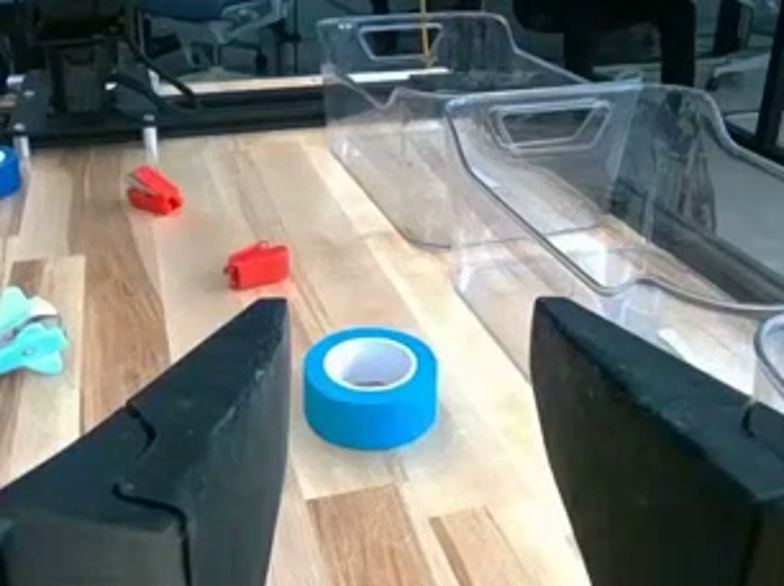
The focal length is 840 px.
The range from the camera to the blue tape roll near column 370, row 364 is thirty-eight centimetres.
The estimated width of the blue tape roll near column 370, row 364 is six centimetres.
